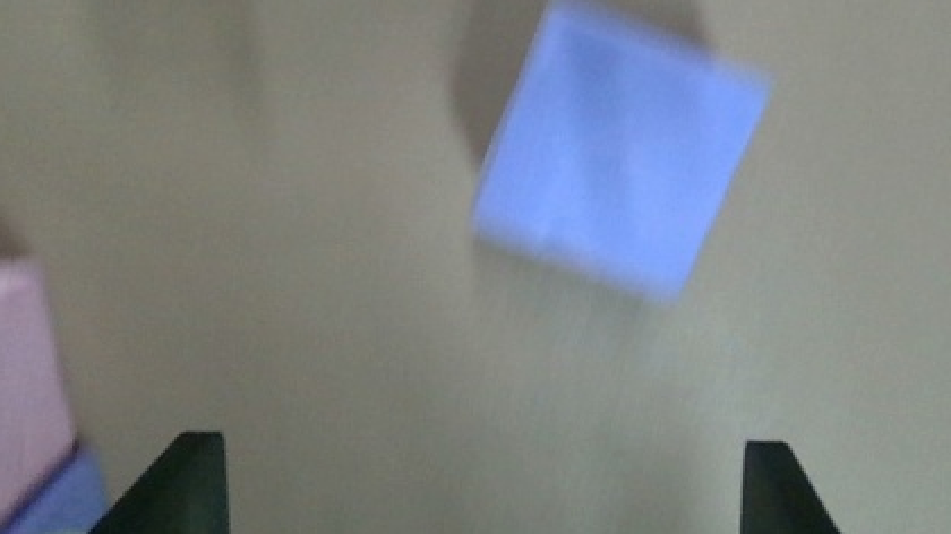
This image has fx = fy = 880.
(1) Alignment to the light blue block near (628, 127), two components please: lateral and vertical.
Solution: 1.3in right, then 2.5in up.
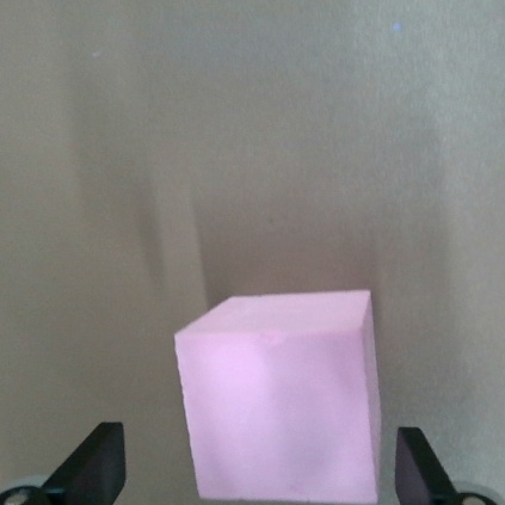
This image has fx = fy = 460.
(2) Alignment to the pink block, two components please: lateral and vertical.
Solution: 0.3in right, then 1.4in up.
